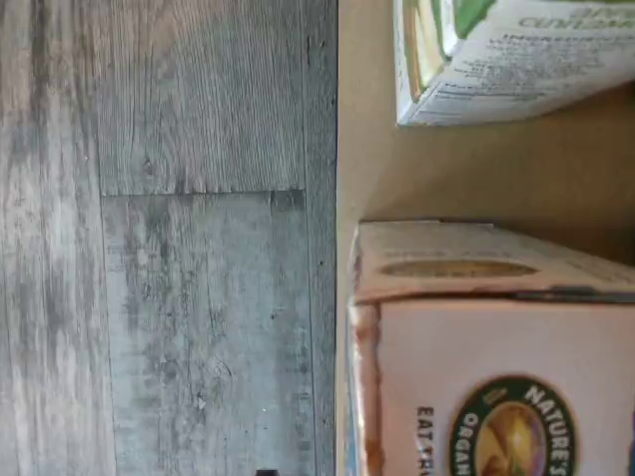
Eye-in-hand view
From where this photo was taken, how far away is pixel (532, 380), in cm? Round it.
About 10cm.

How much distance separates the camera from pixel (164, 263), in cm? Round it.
About 39cm.

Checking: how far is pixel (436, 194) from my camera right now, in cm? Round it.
About 29cm.

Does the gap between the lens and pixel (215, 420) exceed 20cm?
Yes.

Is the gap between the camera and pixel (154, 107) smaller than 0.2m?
No.

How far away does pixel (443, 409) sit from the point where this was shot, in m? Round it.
About 0.10m.

